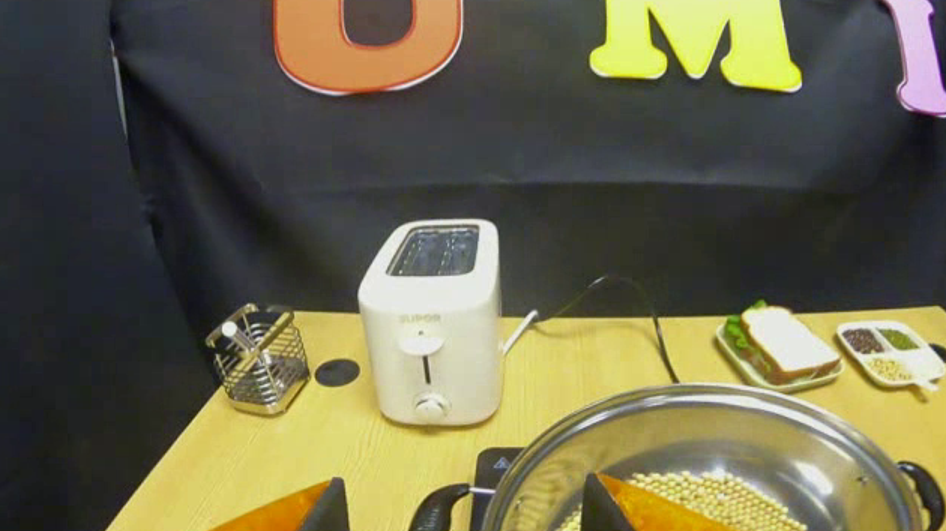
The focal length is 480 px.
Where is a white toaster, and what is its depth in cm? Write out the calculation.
Location: (433, 290)
Endpoints: (364, 324), (498, 321)
Size in pixels = √((498 - 364)² + (324 - 321)²) = 134 px
Physical size ≈ 11.2 cm
Distance = focal length · physical size / size in pixels = 480 · 11.2 / 134 = 40.1 cm
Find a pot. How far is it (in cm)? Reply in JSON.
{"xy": [747, 432], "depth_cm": 29.6}
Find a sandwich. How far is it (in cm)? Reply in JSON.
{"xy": [772, 342], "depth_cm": 47.7}
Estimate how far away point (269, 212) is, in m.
0.65
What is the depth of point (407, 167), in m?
0.62
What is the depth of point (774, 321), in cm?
51.0
